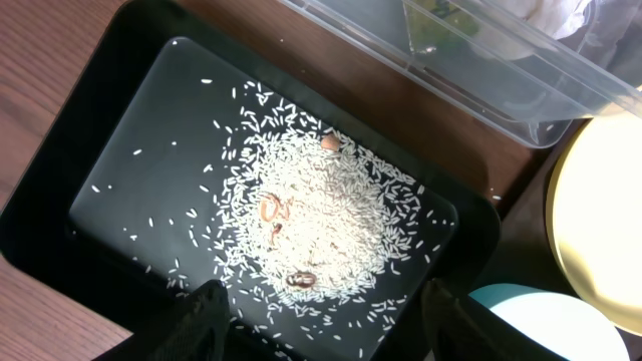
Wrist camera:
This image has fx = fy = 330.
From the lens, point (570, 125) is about 0.235 m away.
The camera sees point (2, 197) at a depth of 0.231 m.
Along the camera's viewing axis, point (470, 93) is 0.228 m out.
